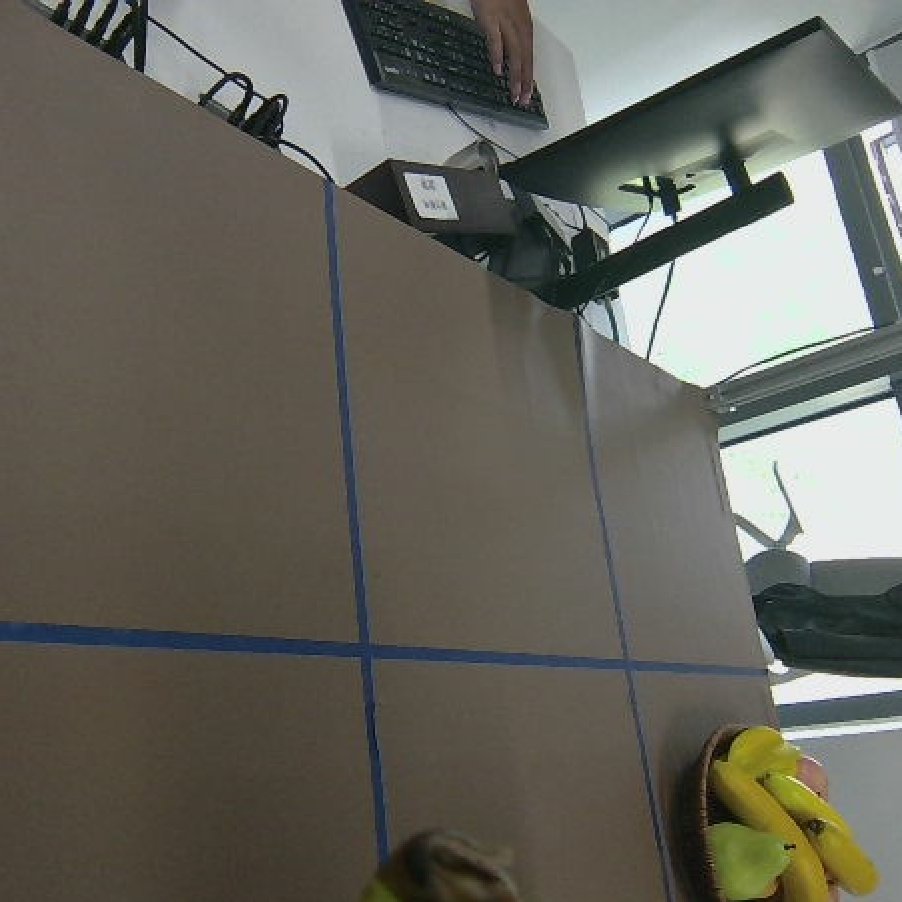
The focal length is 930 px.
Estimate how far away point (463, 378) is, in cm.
85.4
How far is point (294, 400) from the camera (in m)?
0.67
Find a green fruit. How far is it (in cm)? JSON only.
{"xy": [751, 857], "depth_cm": 88.9}
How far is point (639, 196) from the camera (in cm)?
109.7
